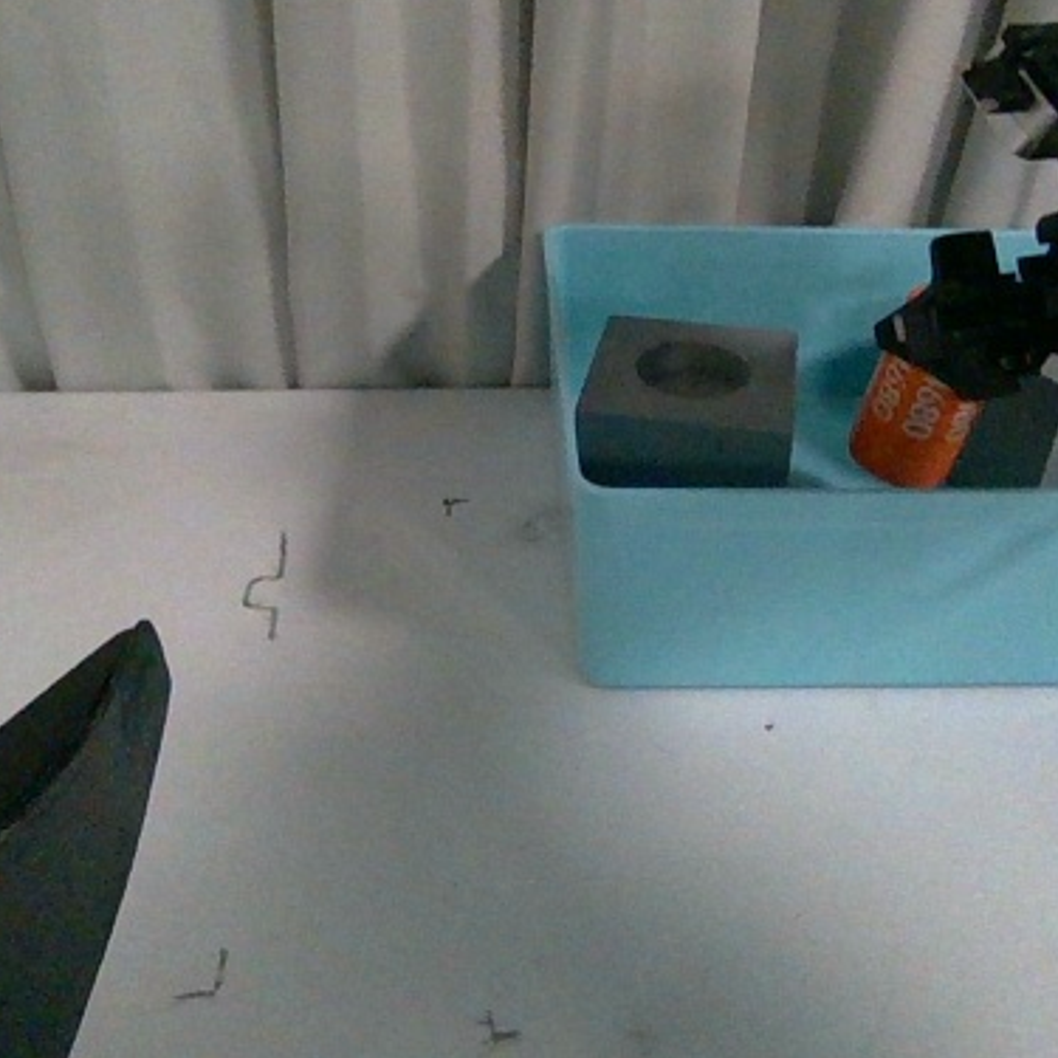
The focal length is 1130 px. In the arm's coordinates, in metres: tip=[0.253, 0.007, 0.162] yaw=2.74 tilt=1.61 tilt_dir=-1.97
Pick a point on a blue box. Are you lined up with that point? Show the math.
Blue box: at (828, 582)
Spot straight below the gripper: below the image
Gap right in the image ≈ 0.118 m
Gap up in the image ≈ 0.250 m
Image right, in the arm's axes = (cos(yaw), sin(yaw)) = (cos(2.74), sin(2.74)) = (-0.920, 0.391)
Image up, in the arm's axes = (-sin(yaw), cos(yaw)) = (-0.391, -0.920)
Move = gap right · image right + gap up · image up = 0.118 · (-0.920, 0.391) + 0.250 · (-0.391, -0.920) = (-0.206, -0.184) m
Target = tip + move = (0.253, 0.007) + (-0.206, -0.184) = (0.047, -0.177) m
Distance to move = √((-0.206)² + (-0.184)²) = 0.276 m
Lined up (within 0.02 m)? 0.276 ≥ 0.02, so no
